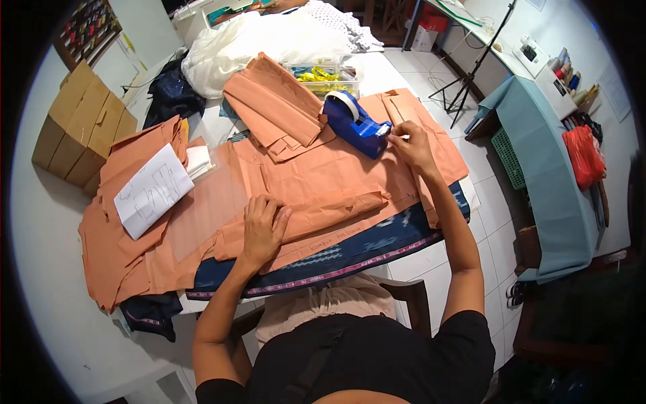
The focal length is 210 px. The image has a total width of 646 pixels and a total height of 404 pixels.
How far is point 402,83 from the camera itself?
52.8cm

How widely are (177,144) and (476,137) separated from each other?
71.06 inches

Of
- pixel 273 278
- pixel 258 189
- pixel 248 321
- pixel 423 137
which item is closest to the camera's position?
pixel 423 137

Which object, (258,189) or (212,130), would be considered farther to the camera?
(212,130)

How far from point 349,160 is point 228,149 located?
11.55 inches

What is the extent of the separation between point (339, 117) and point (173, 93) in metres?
0.540

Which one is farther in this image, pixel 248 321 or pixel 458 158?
pixel 248 321

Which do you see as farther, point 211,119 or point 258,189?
point 211,119

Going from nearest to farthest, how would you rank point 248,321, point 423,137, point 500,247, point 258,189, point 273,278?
point 423,137 → point 273,278 → point 258,189 → point 248,321 → point 500,247

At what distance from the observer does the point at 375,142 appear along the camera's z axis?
1.348 ft

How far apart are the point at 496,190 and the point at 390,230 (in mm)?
1493

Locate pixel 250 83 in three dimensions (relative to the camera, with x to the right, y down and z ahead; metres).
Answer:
(-0.203, -0.310, 0.448)

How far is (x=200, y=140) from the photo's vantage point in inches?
17.88

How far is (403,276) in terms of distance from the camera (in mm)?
1065

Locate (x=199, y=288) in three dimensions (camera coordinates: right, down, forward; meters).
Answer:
(-0.281, 0.189, 0.357)

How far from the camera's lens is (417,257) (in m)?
1.082

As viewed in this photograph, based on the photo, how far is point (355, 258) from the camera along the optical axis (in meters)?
0.384

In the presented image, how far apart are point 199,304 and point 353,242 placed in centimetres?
36.9

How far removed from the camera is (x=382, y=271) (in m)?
1.080

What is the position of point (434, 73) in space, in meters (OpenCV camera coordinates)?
(1.050, -1.271, 1.553)

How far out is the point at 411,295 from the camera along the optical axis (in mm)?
501

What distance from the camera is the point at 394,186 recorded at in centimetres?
42.4

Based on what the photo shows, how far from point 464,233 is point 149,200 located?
26.07 inches
